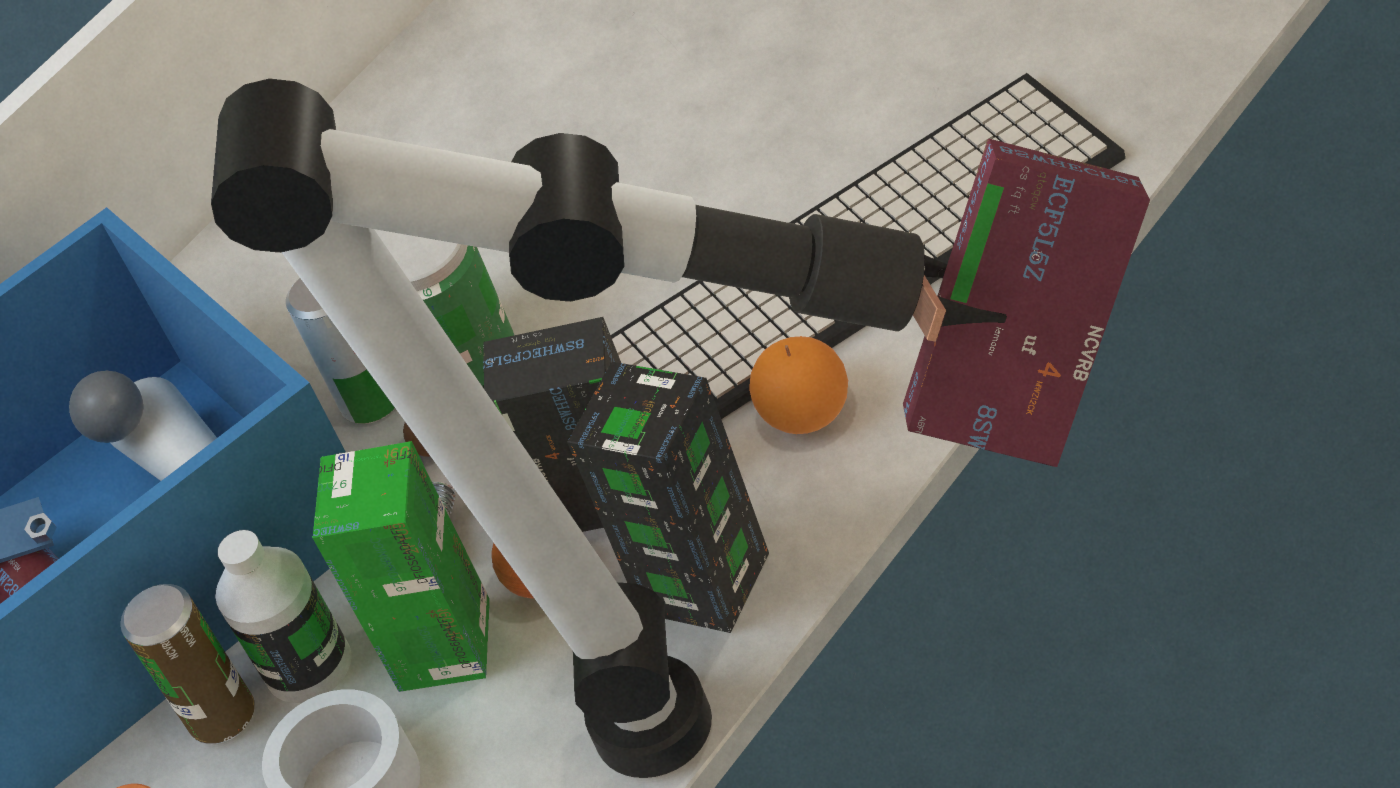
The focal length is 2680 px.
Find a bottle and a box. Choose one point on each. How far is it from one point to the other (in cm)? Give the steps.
Bottle: pixel (280, 619), depth ≈ 190.8 cm
Box: pixel (670, 492), depth ≈ 180.8 cm
Gap in the image plane ≈ 29.4 cm
Depth gap = 190.8 - 180.8 = 10.0 cm
Distance = √(gap in the image plane² + depth gap²) = √(29.4² + 10.0²) = 31.1 cm
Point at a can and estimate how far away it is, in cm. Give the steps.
Location: (188, 663)
Opposite edges: (157, 685), (219, 643)
Apparent size = √((219 - 157)² + (685 - 643)²) = 75 px
Actual size ≈ 5.2 cm
Distance = focal length × actual size / apparent size = 2680 × 5.2 / 75 = 185.8 cm
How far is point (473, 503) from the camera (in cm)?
166.1
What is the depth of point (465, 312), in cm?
208.4
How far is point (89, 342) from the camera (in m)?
2.17
